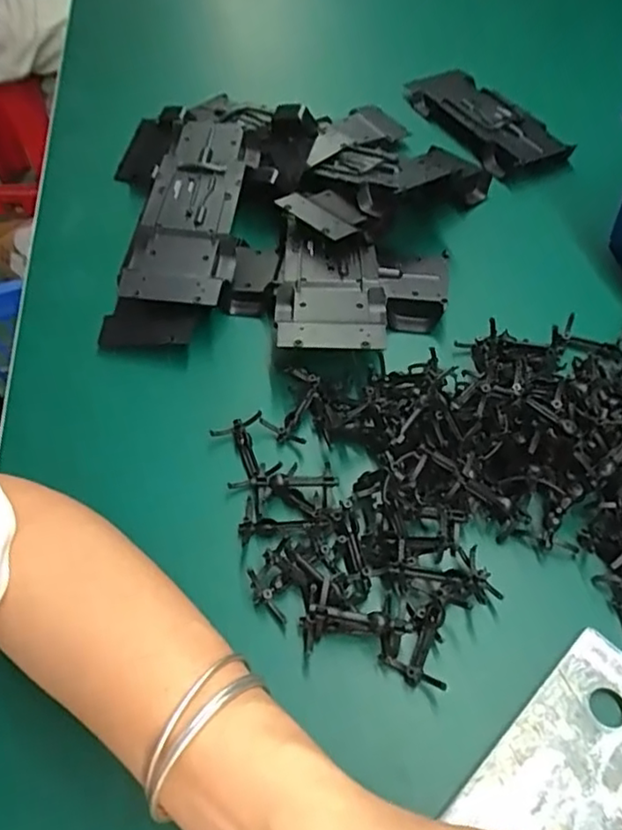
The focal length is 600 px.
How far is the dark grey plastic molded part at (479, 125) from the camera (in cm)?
60.6
